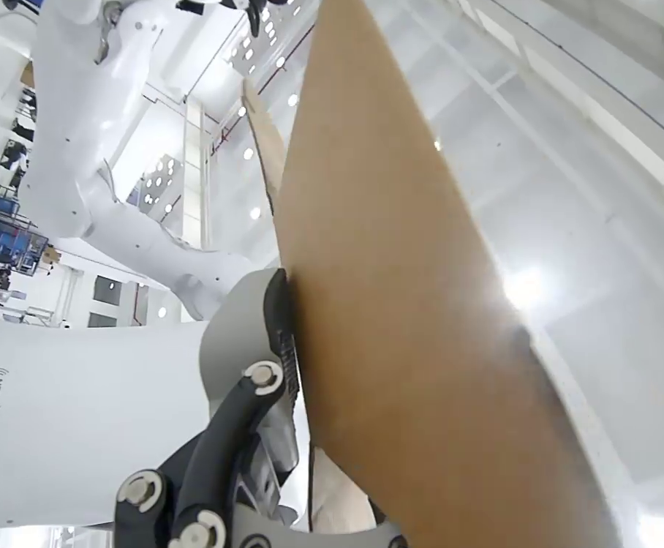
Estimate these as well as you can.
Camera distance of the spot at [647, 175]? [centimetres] 395.0 cm
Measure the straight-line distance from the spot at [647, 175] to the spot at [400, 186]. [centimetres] 542.0 cm
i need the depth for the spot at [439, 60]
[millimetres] 5976 mm
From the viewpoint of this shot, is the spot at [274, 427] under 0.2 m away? Yes
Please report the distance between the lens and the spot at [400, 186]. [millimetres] 70 mm
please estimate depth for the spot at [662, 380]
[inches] 131.5 in
